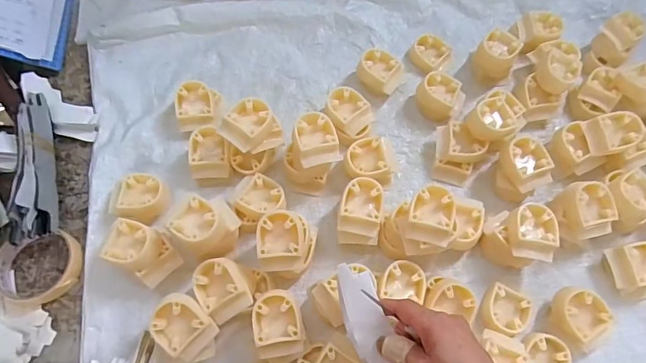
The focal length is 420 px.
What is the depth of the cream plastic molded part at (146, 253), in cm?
46.2
